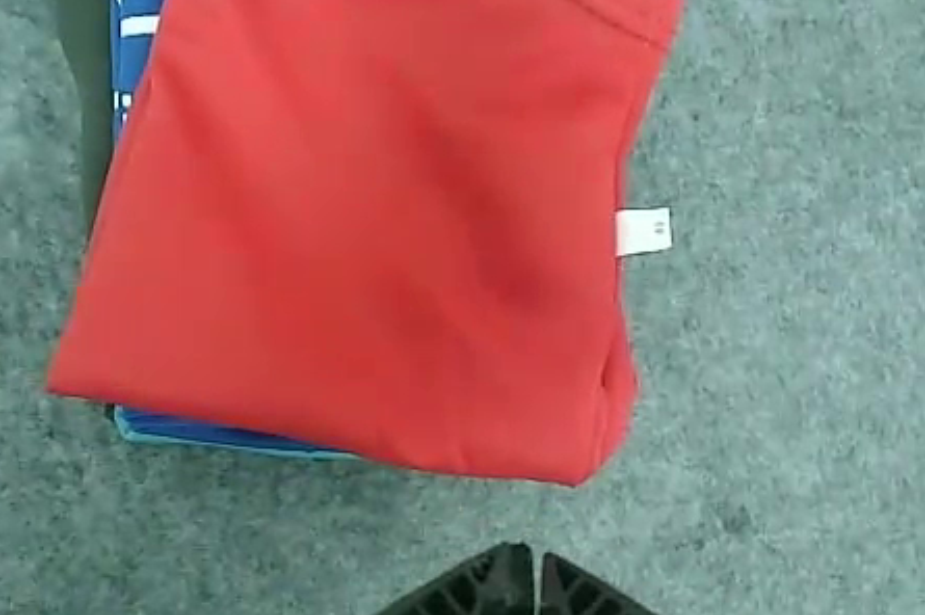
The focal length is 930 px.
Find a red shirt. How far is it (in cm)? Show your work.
Pixel: (371, 194)
Edges: (115, 150), (618, 210)
Size in pixels = √((618 − 115)² + (210 − 150)²) = 507 px
Actual size ≈ 13.5 cm
Depth = focal length × actual size ÷ size in pixels = 930 × 13.5 ÷ 507 = 24.8 cm
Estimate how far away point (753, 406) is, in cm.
38.7
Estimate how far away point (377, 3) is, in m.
0.26
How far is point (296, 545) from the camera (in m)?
0.30
